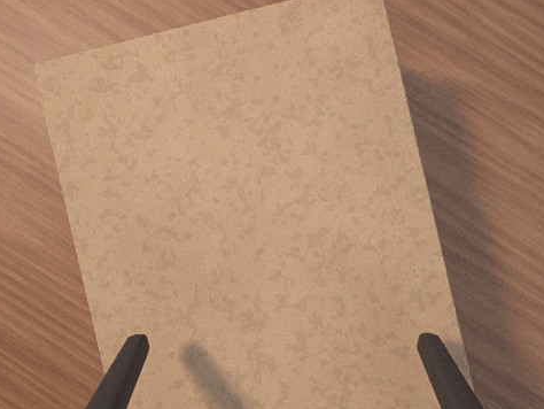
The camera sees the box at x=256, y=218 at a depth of 0.15 m.
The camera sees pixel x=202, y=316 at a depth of 0.15 m.
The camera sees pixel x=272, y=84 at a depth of 0.15 m.
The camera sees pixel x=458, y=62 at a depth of 0.21 m.
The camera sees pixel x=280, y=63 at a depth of 0.15 m.
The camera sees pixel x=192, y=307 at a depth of 0.15 m.
